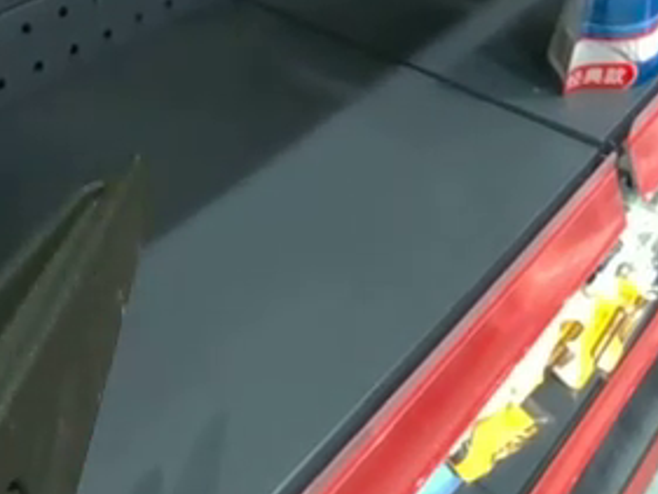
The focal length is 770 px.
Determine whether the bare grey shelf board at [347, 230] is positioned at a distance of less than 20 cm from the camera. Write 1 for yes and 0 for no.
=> 0
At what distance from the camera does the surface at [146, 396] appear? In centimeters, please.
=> Close to 33.2 cm.
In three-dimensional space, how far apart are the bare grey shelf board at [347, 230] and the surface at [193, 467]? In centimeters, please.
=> That's roughly 14.0 cm.
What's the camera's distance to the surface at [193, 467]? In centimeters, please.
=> About 30.5 cm from the camera.
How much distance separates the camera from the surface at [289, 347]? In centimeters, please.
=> Somewhere near 34.0 cm.
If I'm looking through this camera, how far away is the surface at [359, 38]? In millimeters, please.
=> It's 523 mm away.
